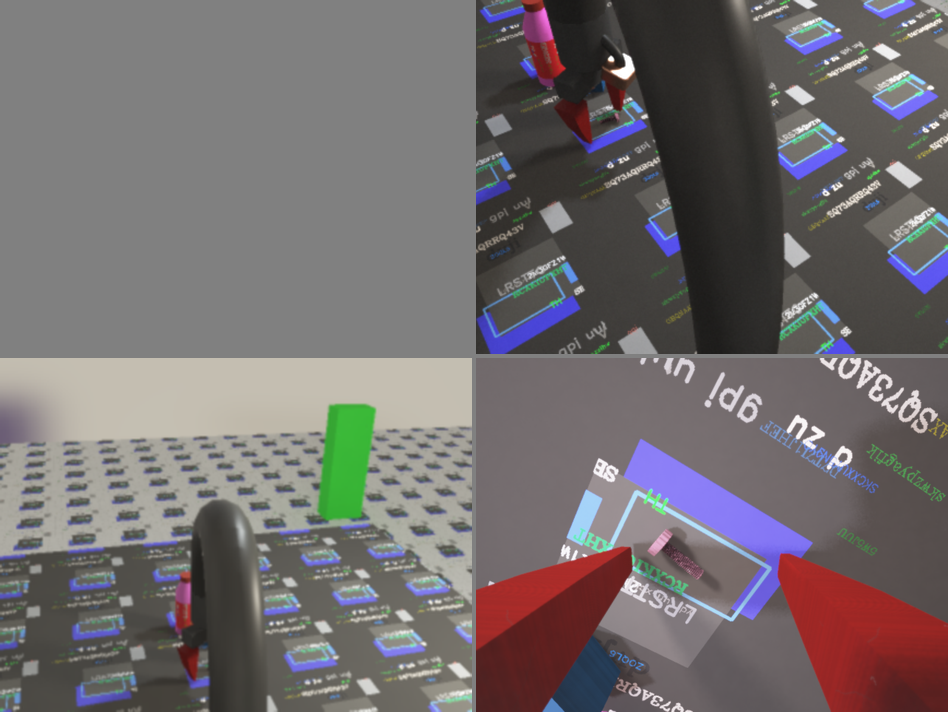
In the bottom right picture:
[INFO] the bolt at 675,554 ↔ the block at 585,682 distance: 0.087 meters.
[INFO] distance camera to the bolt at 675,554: 0.114 meters.
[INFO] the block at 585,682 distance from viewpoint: 0.125 meters.
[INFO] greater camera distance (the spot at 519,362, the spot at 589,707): The spot at 589,707.
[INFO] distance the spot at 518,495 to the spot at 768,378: 0.132 meters.
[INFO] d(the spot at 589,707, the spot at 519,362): 0.167 meters.
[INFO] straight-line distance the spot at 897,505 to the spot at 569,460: 0.159 meters.
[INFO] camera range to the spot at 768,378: 0.097 meters.
